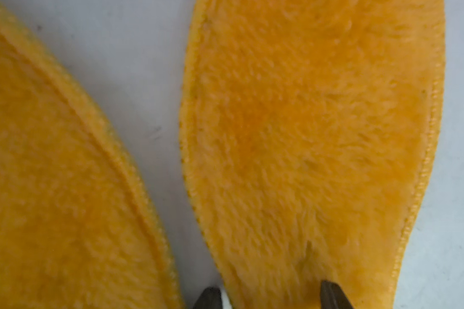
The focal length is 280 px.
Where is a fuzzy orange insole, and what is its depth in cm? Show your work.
Pixel: (310, 112)
Edge pixels: (181, 134), (437, 134)
Apparent size = 437 - 181 = 256 px
Real size ≈ 8.3 cm
Distance from the camera = focal length * real size / apparent size = 280 * 8.3 / 256 = 9.1 cm
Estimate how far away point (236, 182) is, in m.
0.084
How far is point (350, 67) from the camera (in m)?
0.084
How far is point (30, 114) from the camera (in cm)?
6.8
